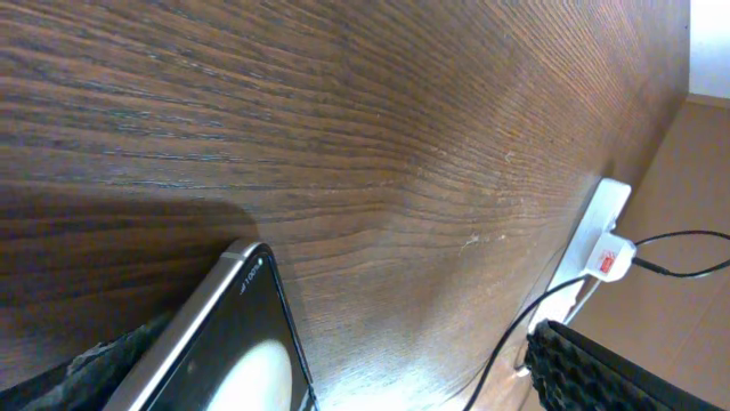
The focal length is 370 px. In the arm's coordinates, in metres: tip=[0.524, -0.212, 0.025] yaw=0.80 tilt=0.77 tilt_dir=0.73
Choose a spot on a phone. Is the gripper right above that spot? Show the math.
Phone: pixel (224, 363)
Spot straight below the gripper: (283, 271)
Error right in the image: about -0.029 m
Error up in the image: about -0.002 m
Image right, in the arm's axes = (cos(yaw), sin(yaw)) = (cos(0.80), sin(0.80)) = (0.697, 0.717)
Image up, in the arm's axes = (-sin(yaw), cos(yaw)) = (-0.717, 0.697)
Move = error right * image right + error up * image up = -0.029 * (0.697, 0.717) + (-0.002) * (-0.717, 0.697) = (-0.019, -0.022) m
Target = tip + move = (0.524, -0.212) + (-0.019, -0.022) = (0.505, -0.234) m
Length of the move = sqrt((-0.019)^2 + (-0.022)^2) = 0.029 m
Lined up (within 0.02 m)? 0.029 >= 0.02, so no
